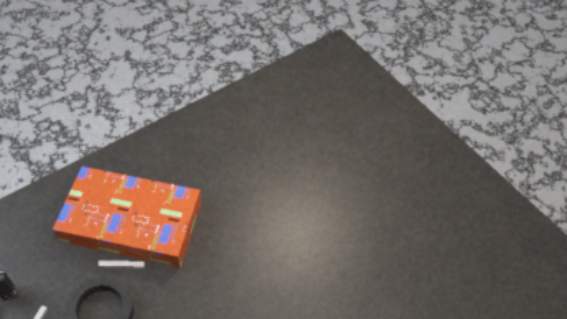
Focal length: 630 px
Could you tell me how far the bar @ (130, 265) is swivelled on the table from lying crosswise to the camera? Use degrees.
1
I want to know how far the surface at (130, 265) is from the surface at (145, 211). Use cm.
10
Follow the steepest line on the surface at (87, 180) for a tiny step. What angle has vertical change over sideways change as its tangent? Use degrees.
0
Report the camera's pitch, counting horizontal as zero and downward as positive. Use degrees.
54
